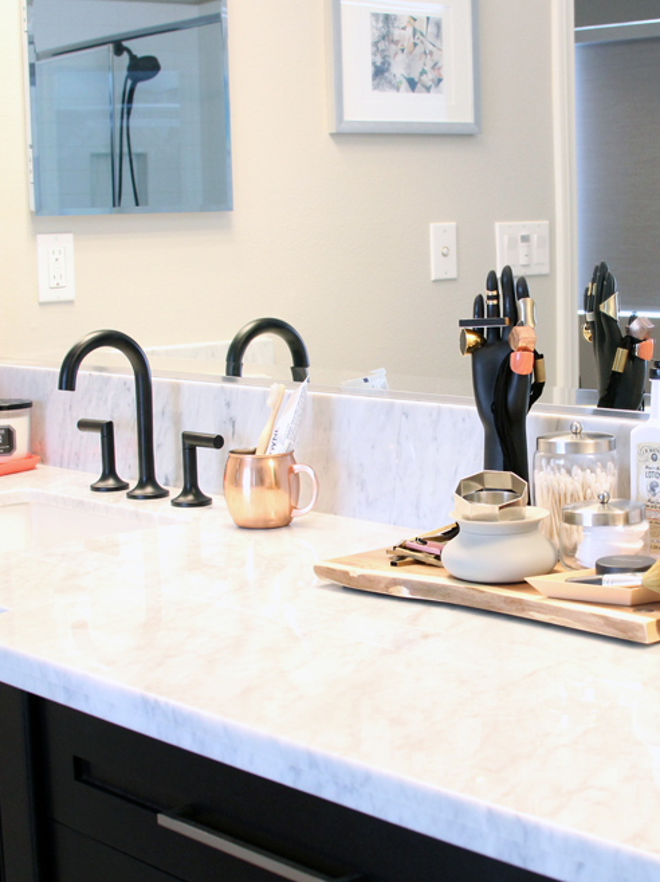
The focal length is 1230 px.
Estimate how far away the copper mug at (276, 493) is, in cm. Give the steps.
Opposite edges: (224, 488), (317, 488)
True size ≈ 13.2 cm
Size in pixels = 317 - 224 = 93 px
Depth = focal length × true size / size in pixels = 1230 × 13.2 / 93 = 174.6 cm
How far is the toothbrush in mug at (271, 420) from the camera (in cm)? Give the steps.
Opposite edges: (279, 383), (261, 454)
True size ≈ 10.9 cm
Size in pixels = √((279 - 261)² + (454 - 383)²) = 73 px
Depth = focal length × true size / size in pixels = 1230 × 10.9 / 73 = 183.7 cm
